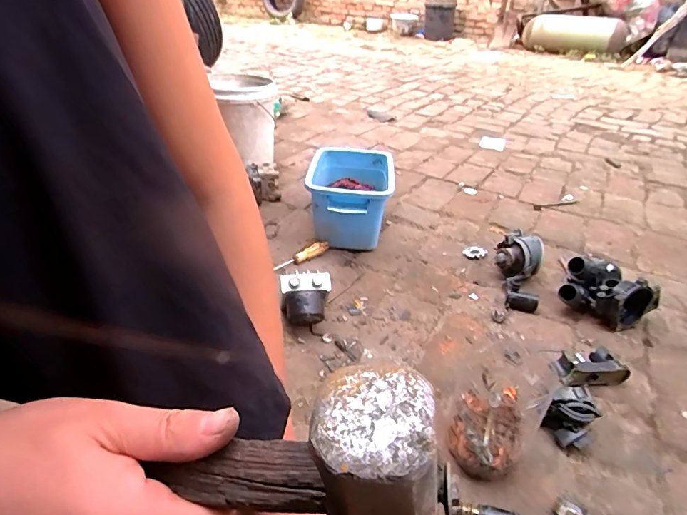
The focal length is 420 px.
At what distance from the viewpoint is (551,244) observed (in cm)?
106.0

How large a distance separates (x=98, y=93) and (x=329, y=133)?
1.697 meters

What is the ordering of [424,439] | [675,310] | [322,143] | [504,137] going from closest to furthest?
[424,439], [675,310], [322,143], [504,137]

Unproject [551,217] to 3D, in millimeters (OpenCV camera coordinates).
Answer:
(592, -113, 1193)

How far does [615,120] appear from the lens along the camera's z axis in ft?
7.179

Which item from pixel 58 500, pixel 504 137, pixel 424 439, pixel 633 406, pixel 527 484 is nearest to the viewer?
pixel 424 439

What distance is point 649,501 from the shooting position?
51.0 centimetres

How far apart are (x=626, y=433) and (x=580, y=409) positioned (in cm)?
9.7

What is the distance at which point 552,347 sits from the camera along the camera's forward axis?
2.399 feet

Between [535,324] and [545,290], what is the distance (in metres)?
0.130

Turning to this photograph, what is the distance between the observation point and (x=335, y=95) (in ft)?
7.931

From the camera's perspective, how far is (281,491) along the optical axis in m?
0.166

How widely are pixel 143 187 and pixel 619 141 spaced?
2.216 meters

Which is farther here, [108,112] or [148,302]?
[148,302]

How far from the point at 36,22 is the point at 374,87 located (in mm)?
2696

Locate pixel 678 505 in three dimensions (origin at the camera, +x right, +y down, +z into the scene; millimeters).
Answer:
(404, 299, 505)

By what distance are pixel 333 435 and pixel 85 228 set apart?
0.135m

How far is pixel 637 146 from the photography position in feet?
5.946

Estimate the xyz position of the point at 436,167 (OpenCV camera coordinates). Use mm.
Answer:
(336, -325, 1522)

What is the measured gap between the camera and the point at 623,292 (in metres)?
0.759

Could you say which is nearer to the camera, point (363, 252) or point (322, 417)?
point (322, 417)

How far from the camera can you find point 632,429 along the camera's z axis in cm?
60.0

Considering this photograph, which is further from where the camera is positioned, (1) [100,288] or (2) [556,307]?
(2) [556,307]
